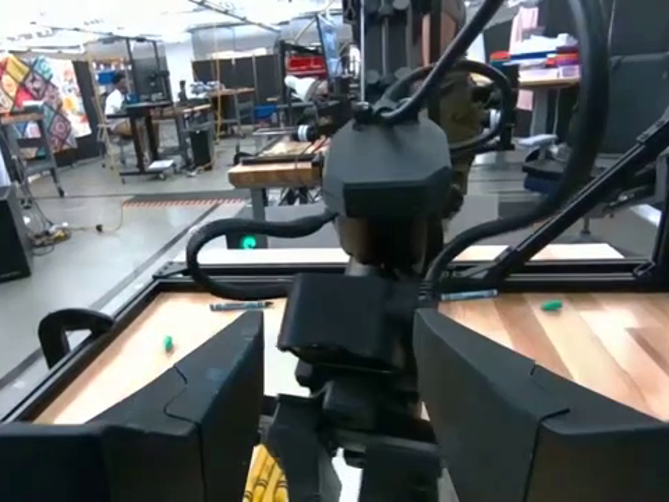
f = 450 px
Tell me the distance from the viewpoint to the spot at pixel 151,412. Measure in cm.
approx. 6 centimetres
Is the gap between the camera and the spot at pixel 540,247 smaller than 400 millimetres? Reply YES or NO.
NO
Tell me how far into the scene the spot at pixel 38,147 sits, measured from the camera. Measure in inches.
approx. 201 inches
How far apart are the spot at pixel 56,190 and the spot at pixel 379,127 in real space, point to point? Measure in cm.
approx. 578 centimetres
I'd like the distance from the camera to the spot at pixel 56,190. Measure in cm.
approx. 498 centimetres
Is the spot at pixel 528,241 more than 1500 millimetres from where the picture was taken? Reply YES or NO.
NO
